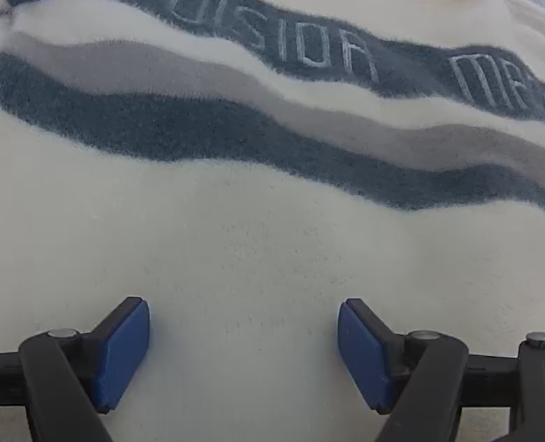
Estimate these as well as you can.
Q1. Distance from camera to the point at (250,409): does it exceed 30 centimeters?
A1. No.

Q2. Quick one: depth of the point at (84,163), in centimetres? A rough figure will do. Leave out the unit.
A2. 18

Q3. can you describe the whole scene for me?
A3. a soft, off-white fabric with wavy grey and dark blue-grey bands fills most of the view. some pale capital letters run along a dark band near the top. at the bottom, two black gripper fingers with blue pads reach in from the left and right, with nothing held between them.

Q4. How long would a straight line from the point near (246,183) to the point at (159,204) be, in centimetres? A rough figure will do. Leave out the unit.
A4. 3

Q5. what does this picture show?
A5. it shows an open gripper with blue pads over a fuzzy off-white cloth that has grey and dark blue-grey stripes and some lettering.

